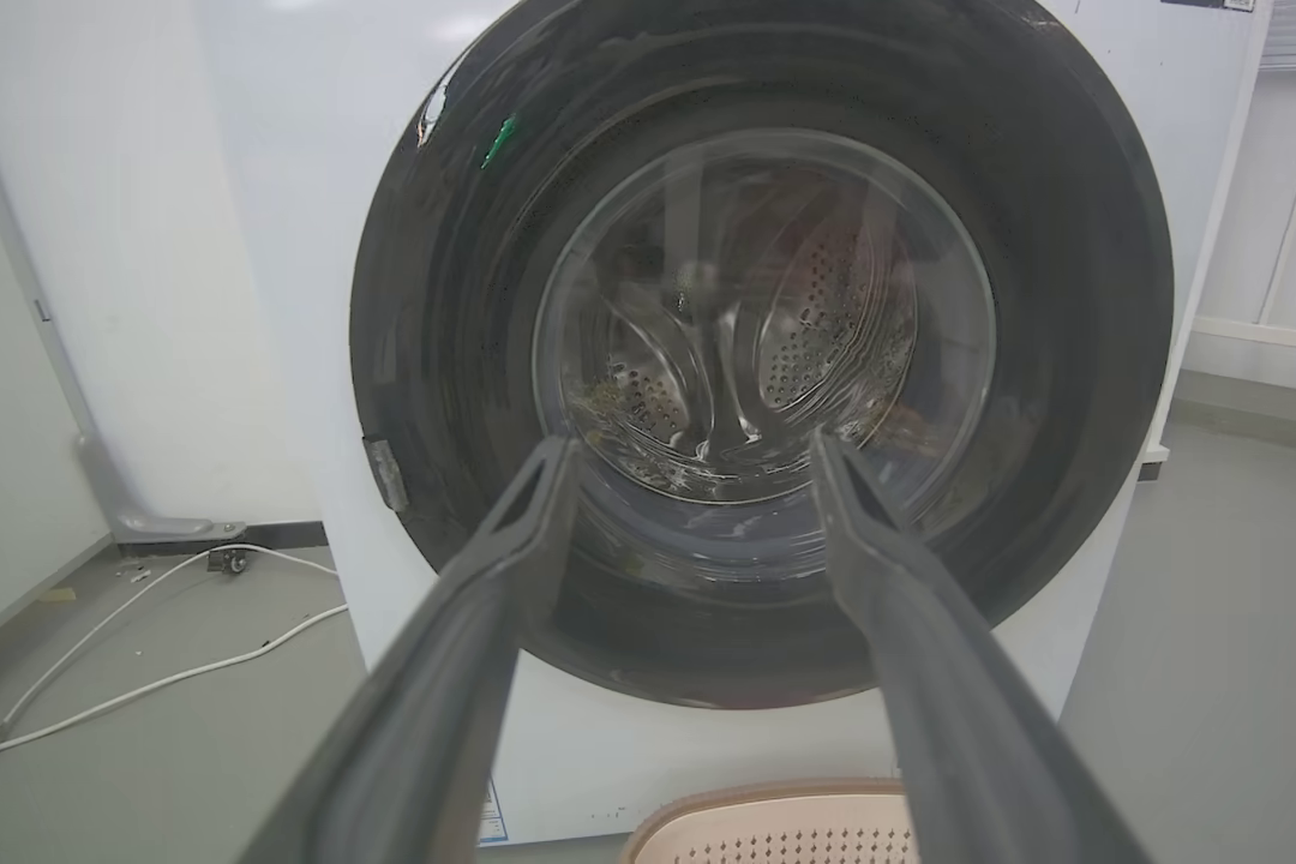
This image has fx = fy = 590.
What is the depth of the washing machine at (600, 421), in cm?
37.5
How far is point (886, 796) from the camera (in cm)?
47.6
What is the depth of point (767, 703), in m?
0.45
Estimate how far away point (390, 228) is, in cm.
30.7
